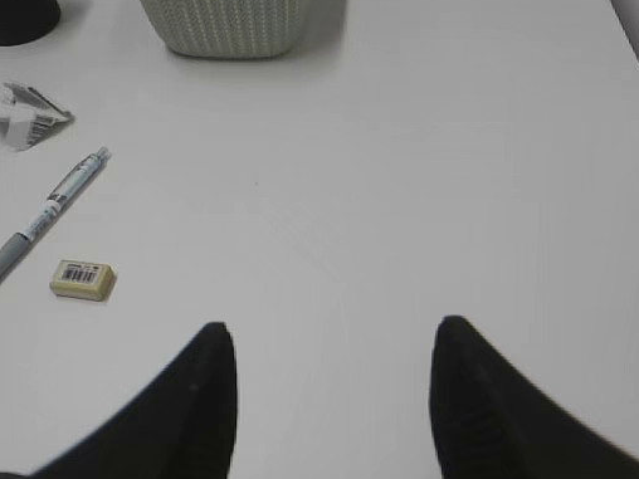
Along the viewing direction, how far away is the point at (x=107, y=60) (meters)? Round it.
Around 0.54 meters.
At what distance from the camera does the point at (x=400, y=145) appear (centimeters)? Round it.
Around 47 centimeters.
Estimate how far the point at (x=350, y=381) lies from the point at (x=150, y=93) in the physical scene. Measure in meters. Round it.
Around 0.30 meters.
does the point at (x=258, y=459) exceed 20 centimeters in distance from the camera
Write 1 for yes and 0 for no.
1
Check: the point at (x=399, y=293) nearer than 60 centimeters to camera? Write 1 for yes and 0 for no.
1
